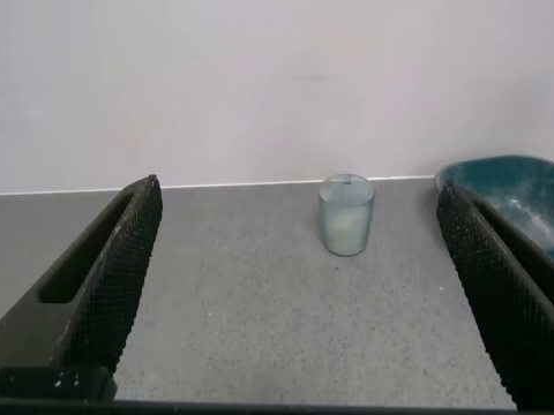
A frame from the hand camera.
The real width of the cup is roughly 7.4 cm.
